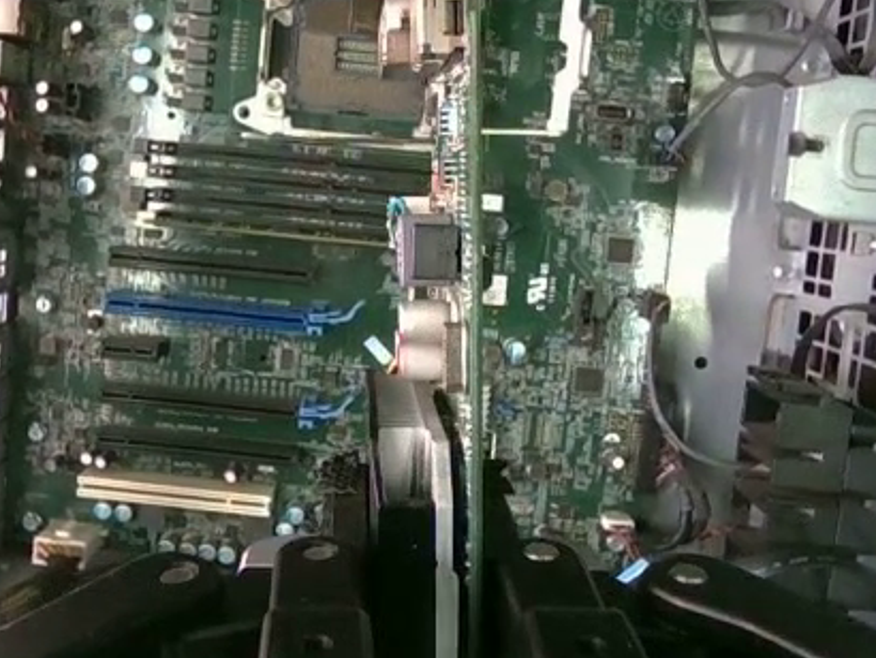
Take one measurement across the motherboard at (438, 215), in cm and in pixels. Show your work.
True span ~ 28.7 cm
Edge pixels: (16, 181), (668, 234)
Span in the image = sqrt((668 - 16)**2 + (234 - 181)**2) = 654 px
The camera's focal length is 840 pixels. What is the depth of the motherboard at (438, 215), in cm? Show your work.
Distance = focal length * true span / span in the image = 840 * 28.7 / 654 = 36.9 cm
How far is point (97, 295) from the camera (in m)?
0.37
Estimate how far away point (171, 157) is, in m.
0.37
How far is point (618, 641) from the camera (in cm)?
8.5
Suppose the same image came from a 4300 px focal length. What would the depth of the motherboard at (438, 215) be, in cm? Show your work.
Distance = focal length * true span / span in the image = 4300 * 28.7 / 654 = 188.7 cm
